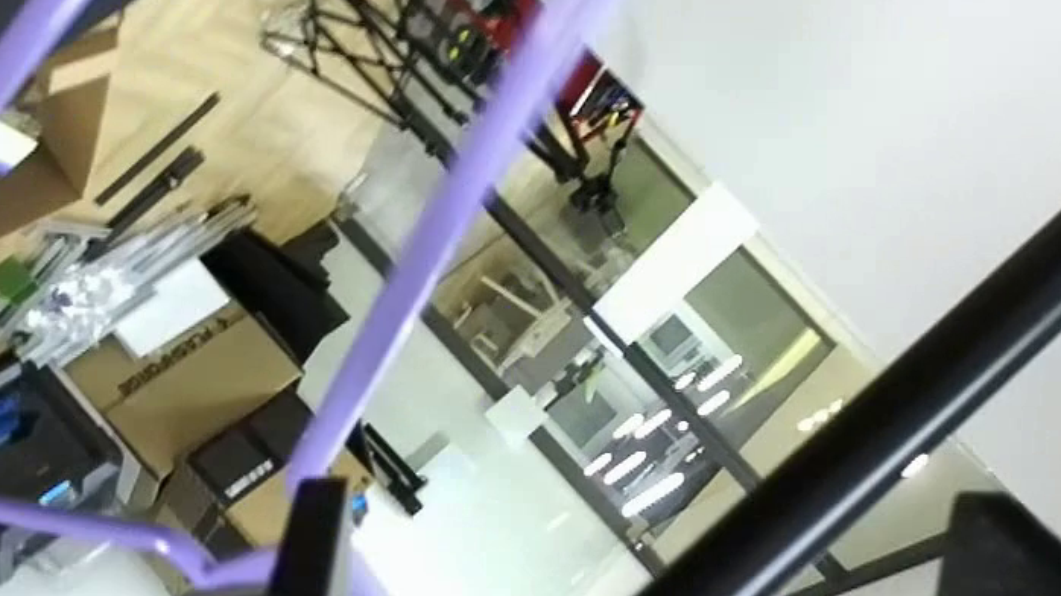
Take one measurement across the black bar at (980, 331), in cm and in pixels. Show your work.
Actual size: about 2.2 cm
Edge pixels: (956, 304), (1017, 372)
Size in the image = sqrt((1017 - 956)^2 + (372 - 304)^2) = 91 px
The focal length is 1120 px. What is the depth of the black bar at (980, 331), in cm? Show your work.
Distance from the camera = focal length * actual size / size in the image = 1120 * 2.2 / 91 = 27.1 cm
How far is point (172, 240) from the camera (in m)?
3.896
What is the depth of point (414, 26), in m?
3.436
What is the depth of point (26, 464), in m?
3.863
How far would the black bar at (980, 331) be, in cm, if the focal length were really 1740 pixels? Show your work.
Distance from the camera = focal length * actual size / size in the image = 1740 * 2.2 / 91 = 42.1 cm
